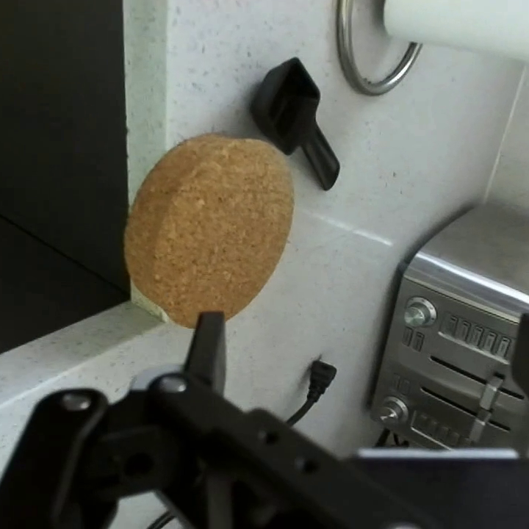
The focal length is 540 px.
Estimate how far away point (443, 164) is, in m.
0.60
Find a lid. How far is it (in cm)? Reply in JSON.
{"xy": [217, 227], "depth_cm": 28.6}
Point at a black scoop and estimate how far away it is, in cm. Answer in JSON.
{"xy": [289, 103], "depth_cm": 33.7}
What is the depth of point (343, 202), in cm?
45.7
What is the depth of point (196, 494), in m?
0.11
